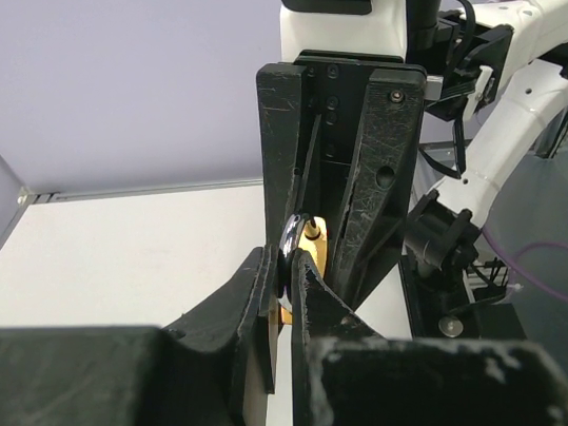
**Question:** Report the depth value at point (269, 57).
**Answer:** Approx. 65.5 centimeters

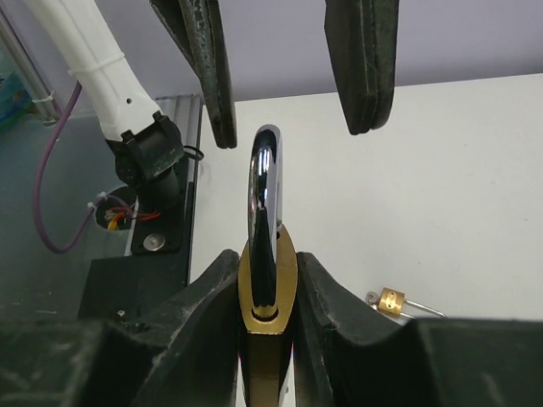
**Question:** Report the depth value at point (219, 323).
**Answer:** Approx. 8.5 centimeters

